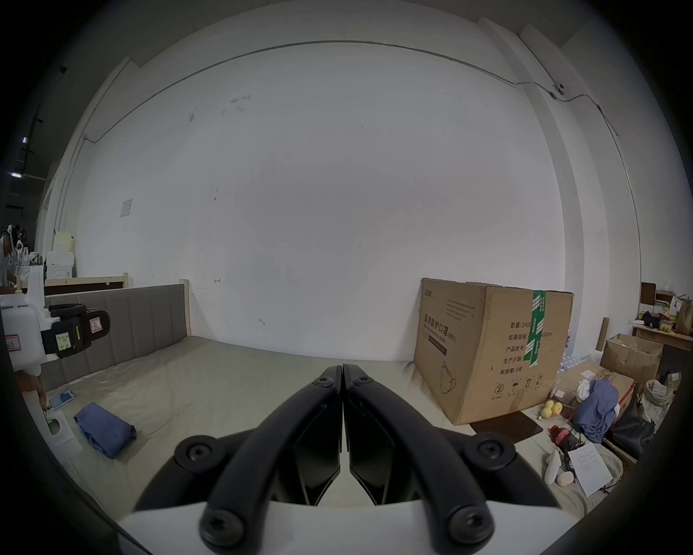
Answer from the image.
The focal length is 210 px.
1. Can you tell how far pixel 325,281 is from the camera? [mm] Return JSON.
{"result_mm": 1134}
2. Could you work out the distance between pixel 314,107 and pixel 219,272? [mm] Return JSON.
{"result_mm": 1291}
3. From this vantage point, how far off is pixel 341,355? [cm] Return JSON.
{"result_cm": 114.5}
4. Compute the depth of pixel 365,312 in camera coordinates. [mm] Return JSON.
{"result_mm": 1137}
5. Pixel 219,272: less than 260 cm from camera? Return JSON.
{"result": true}
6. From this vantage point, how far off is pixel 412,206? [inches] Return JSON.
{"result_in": 43.7}
